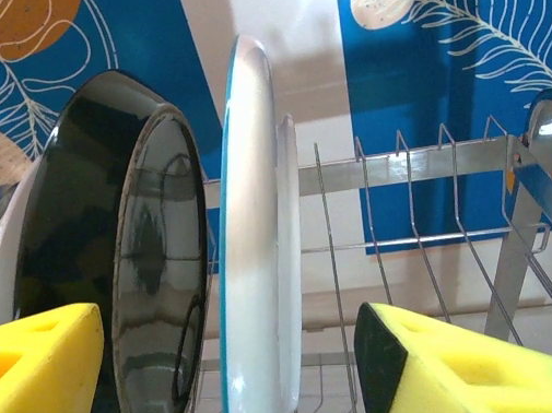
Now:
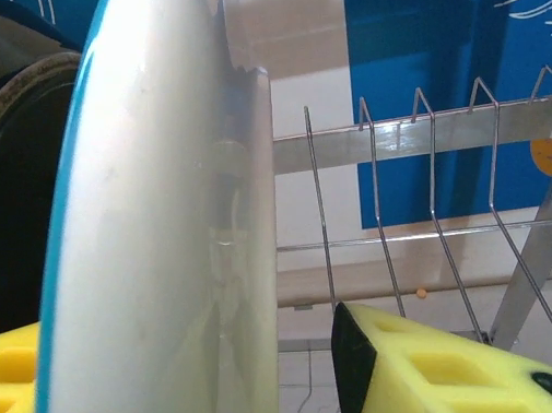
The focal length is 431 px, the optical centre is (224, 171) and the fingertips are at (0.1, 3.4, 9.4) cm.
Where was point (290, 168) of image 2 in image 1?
[305, 192]
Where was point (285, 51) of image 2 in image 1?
[298, 102]
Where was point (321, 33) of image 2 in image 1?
[327, 88]
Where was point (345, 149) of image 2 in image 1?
[347, 177]
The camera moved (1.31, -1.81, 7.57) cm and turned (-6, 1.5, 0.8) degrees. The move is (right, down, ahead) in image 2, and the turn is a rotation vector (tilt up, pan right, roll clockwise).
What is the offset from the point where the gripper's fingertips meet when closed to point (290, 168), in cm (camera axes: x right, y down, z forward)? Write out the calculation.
Match in image 1: (305, 192)
Lens distortion: small
Corrected for the turn = (305, 192) rotated by (6, -1.5, -0.8) degrees = (293, 146)
Disparity in y = 146 − 168 = -22 px
Pixels from centre = 146 − 171 = -25 px
Depth = (focal length × move down − pixels from centre × move ahead) ÷ disparity = (431 × (-1.81) − (-25) × 7.57) ÷ (-22) = (-780.11 − (-189.25)) ÷ (-22) = -590.86 ÷ (-22) = 26.9 cm
Right of the camera = (x − centre x) × depth ÷ focal length = (290 − 224) × 26.9 ÷ 431 = 4.1 cm
Down from the camera = (y − centre y) × depth ÷ focal length = (168 − 171) × 26.9 ÷ 431 = -0.2 cm
Offset = (right, down, depth) − fingertips = (4.1, -0.2, 26.9) − (0.1, 3.4, 9.4) = (4.0, -3.6, 17.5) cm
Between the fingers? no
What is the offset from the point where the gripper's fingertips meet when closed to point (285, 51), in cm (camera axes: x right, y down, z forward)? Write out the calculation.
Match in image 1: (298, 102)
Lens distortion: small
Corrected for the turn = (298, 102) rotated by (6, -1.5, -0.8) degrees = (287, 54)
Disparity in y = 54 − 51 = 3 px, too small to triangulate
Depth ≈ 32.1 cm
Right of the camera = (x − centre x) × depth ÷ focal length = (285 − 224) × 32.1 ÷ 431 = 4.5 cm
Down from the camera = (y − centre y) × depth ÷ focal length = (51 − 171) × 32.1 ÷ 431 = -8.9 cm
Offset = (right, down, depth) − fingertips = (4.5, -8.9, 32.1) − (0.1, 3.4, 9.4) = (4.4, -12.3, 22.7) cm
Between the fingers? no
